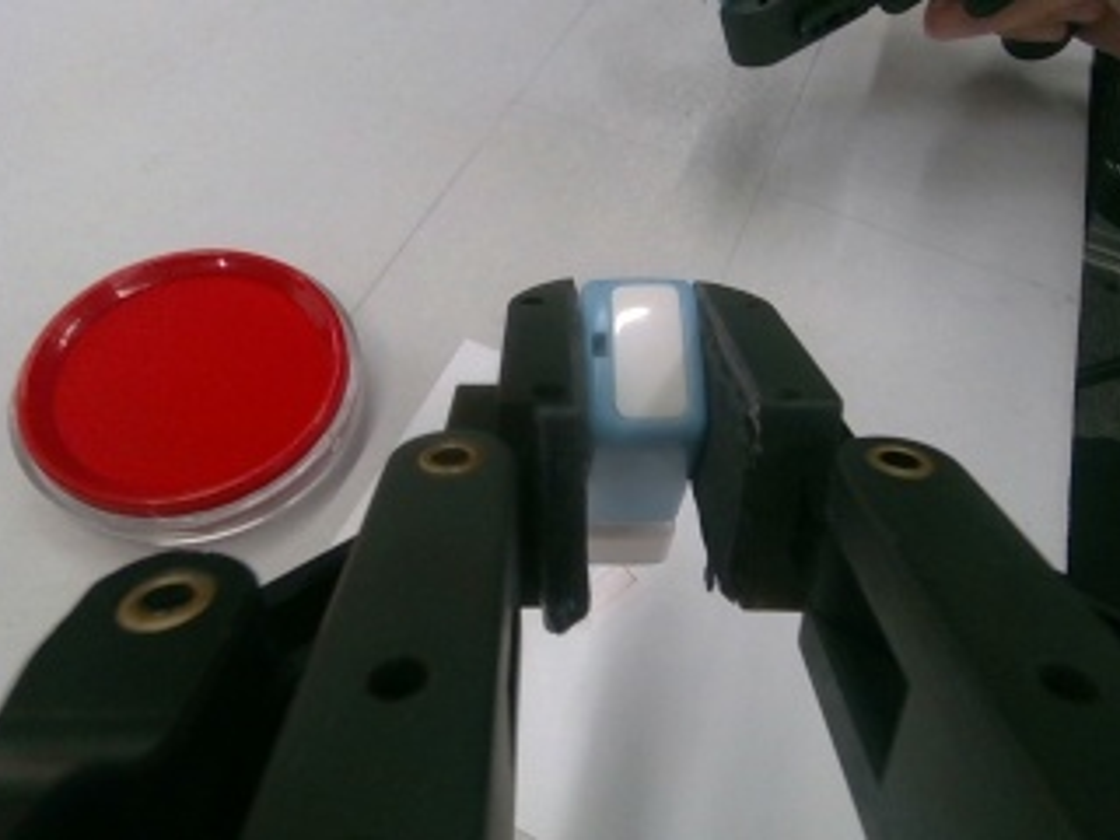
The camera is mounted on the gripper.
1. I'm about to grab the round red dish. How wide is it?
Approx. 7.6 cm.
